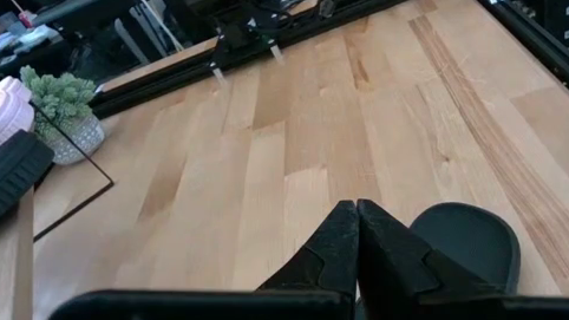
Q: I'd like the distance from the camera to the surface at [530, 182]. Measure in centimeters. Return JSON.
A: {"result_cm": 27.5}
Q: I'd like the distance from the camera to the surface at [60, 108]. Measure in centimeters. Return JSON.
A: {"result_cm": 57.7}
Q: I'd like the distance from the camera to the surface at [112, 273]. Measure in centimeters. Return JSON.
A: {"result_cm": 41.6}
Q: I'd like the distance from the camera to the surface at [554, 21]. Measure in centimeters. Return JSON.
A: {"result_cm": 57.8}
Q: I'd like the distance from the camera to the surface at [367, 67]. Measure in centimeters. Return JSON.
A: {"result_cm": 48.9}
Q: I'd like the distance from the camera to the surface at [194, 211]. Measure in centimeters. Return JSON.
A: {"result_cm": 43.0}
